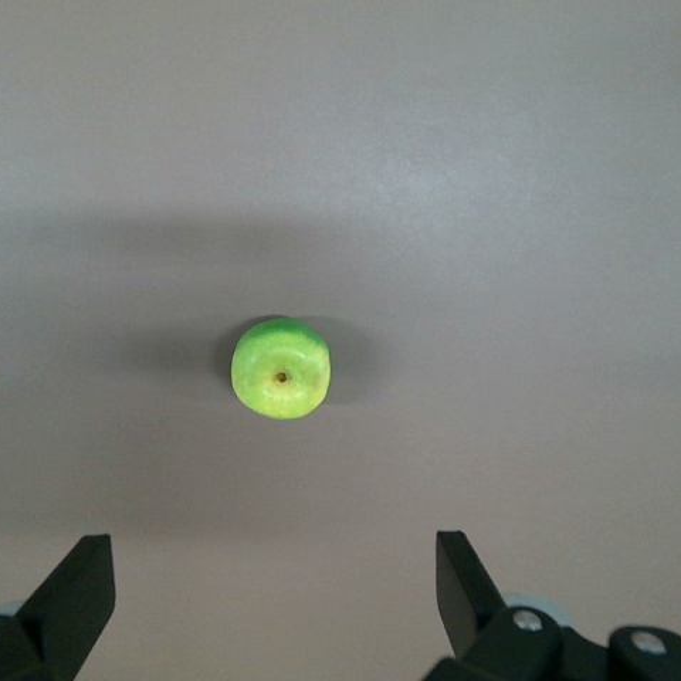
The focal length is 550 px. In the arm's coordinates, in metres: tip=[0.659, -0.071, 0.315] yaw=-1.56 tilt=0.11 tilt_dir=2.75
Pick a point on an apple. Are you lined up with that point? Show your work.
Apple: pixel (281, 358)
Spot straight below the gripper: (307, 347)
Offset right in the picture ~ -0.019 m
Offset up in the picture ~ -0.008 m
Picture right, in the arm's axes = (cos(yaw), sin(yaw)) = (cos(-1.56), sin(-1.56)) = (0.011, -1.000)
Picture up, in the arm's axes = (-sin(yaw), cos(yaw)) = (1.000, 0.011)
Move = offset right * picture right + offset up * picture up = -0.019 * (0.011, -1.000) + (-0.008) * (1.000, 0.011) = (-0.008, 0.019) m
Goal = tip + move = (0.659, -0.071) + (-0.008, 0.019) = (0.651, -0.052) m
Length of the move = sqrt((-0.008)**2 + 0.019**2) = 0.021 m
Lined up (within 0.02 m)? 0.021 >= 0.02, so no
